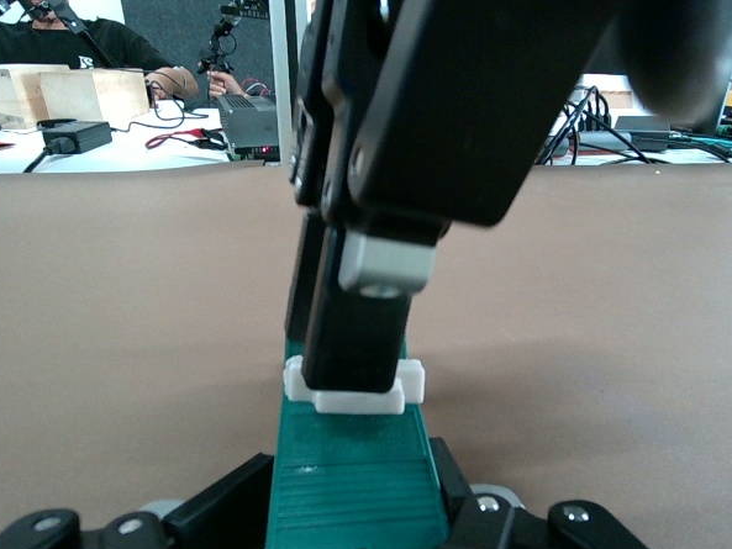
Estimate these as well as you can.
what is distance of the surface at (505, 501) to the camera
Approximately 115 millimetres.
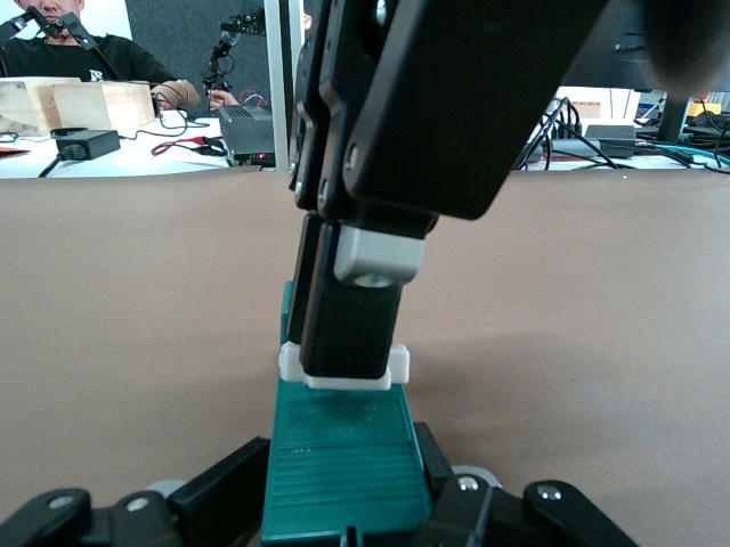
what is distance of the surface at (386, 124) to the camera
Approximately 87 millimetres.
